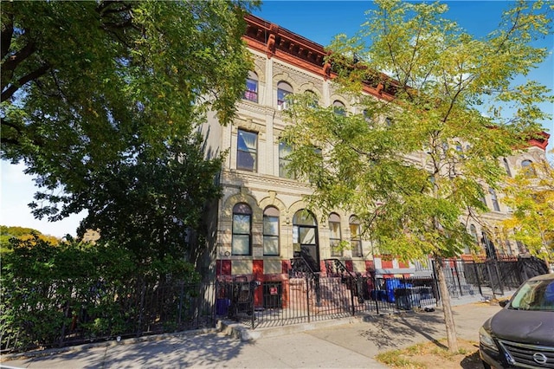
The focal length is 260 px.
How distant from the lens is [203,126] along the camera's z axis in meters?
17.5

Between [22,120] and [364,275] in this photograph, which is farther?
[364,275]

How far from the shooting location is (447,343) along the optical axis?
21.6 ft

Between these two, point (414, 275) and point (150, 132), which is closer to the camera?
point (150, 132)

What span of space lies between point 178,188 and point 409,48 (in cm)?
1037

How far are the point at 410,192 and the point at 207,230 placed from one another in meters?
10.0

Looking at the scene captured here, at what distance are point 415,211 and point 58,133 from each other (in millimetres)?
10584

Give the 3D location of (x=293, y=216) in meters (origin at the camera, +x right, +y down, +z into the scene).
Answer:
(0.86, 1.73, 13.84)

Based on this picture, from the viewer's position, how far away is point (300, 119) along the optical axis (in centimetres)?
807

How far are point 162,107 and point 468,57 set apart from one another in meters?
7.09

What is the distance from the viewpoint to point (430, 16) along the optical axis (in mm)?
6465

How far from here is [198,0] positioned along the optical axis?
6605 mm

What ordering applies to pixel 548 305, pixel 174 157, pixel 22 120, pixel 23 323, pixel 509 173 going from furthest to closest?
pixel 509 173 > pixel 174 157 > pixel 22 120 > pixel 23 323 > pixel 548 305

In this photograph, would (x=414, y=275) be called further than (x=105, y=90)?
Yes

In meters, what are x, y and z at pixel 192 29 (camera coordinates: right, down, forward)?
(-2.02, -3.73, 6.21)

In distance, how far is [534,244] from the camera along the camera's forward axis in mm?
10148

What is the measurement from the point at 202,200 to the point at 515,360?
11056 mm

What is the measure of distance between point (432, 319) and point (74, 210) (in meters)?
15.2

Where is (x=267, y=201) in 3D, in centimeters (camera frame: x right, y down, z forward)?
(-47, 87, 1338)

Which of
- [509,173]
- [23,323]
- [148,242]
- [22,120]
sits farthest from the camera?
[509,173]

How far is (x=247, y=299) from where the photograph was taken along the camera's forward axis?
32.7 feet

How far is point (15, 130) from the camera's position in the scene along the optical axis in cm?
832

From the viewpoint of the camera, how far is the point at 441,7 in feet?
20.6
